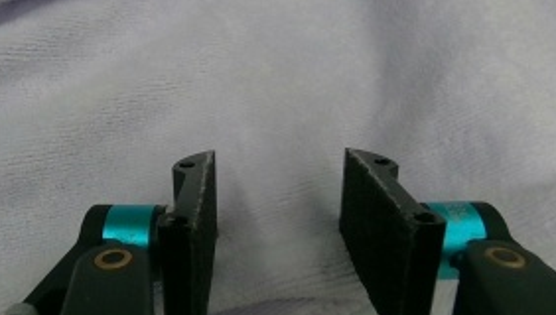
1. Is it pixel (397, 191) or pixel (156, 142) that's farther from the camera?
pixel (156, 142)
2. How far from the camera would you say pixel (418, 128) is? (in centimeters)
15.1
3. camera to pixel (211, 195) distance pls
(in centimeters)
10.0
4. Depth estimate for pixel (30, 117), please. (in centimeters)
15.0
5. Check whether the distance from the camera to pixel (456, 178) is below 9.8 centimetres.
no
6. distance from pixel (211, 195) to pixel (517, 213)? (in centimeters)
8.8
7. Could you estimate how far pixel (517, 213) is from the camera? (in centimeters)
12.8
